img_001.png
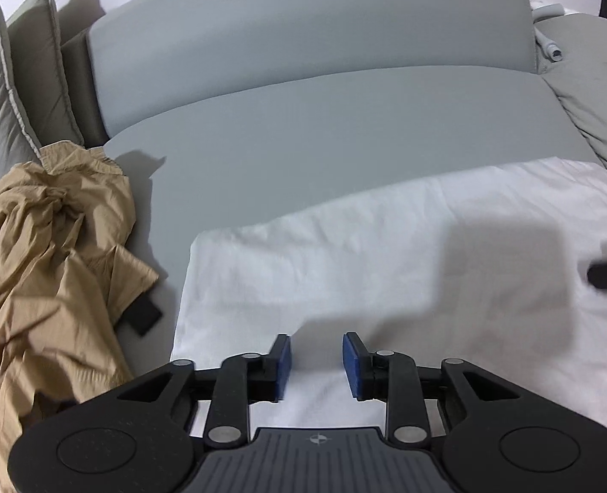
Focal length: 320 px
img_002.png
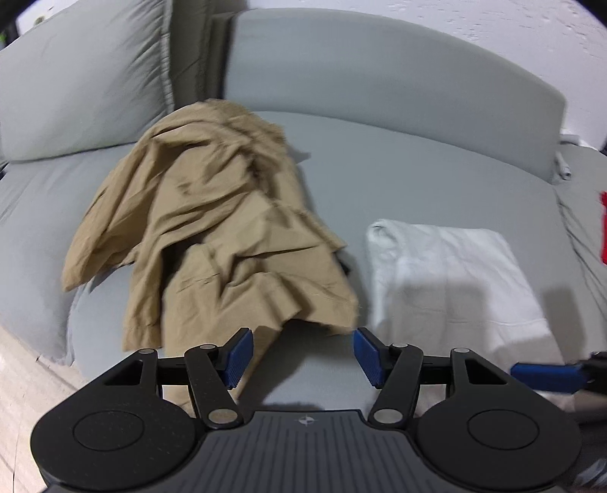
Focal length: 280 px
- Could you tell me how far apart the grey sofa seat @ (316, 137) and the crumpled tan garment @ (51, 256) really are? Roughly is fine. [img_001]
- 29 cm
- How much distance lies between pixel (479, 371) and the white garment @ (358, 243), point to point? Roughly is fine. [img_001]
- 15 cm
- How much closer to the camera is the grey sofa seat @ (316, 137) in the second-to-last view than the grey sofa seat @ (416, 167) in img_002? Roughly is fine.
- 11 cm
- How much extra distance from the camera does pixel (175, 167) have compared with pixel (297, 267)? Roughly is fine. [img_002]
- 4 cm
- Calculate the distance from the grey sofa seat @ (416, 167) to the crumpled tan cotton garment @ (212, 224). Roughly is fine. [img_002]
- 37 cm
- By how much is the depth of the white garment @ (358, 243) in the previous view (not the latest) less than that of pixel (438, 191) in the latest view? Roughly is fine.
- 18 cm
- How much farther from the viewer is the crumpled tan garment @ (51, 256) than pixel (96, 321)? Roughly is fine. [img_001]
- 4 cm
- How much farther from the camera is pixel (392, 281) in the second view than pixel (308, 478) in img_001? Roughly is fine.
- 22 cm
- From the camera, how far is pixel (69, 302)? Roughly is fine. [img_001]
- 16 cm
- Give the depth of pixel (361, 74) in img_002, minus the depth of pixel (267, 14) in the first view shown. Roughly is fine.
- 8 cm
